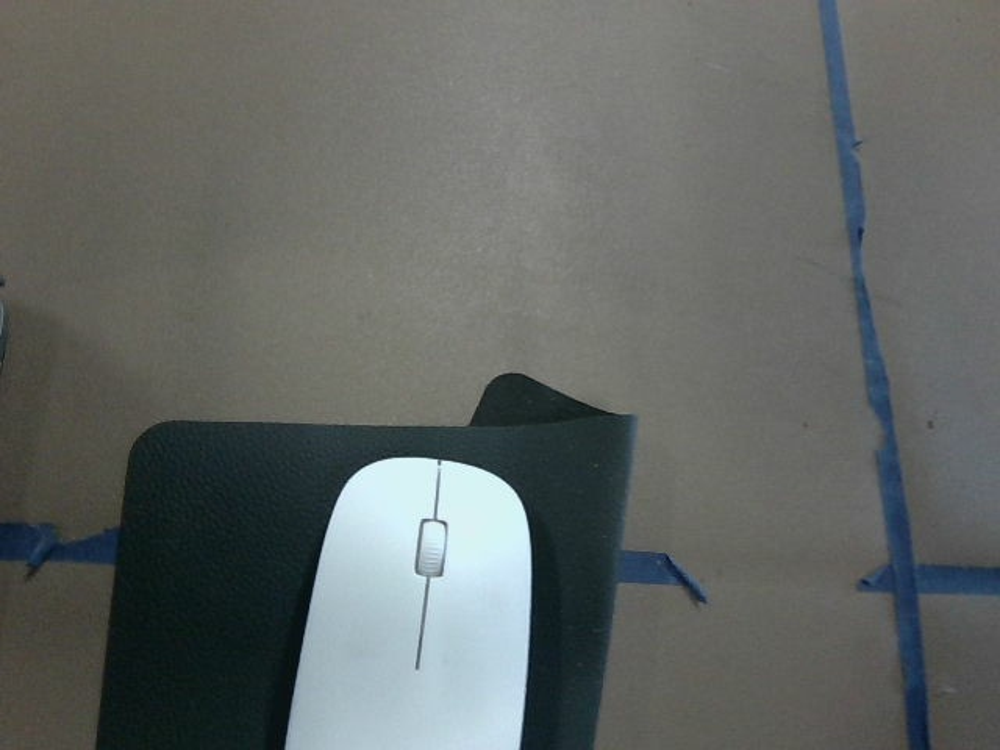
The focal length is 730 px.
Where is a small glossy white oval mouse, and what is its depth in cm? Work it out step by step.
Location: (417, 625)
Endpoints: (312, 600), (529, 614)
Size in pixels = √((529 - 312)² + (614 - 600)²) = 217 px
Real size ≈ 5.6 cm
Depth = focal length · real size / size in pixels = 730 · 5.6 / 217 = 18.8 cm
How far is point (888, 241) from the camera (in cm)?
30.0
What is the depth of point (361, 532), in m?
0.191
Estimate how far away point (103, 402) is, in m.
0.209
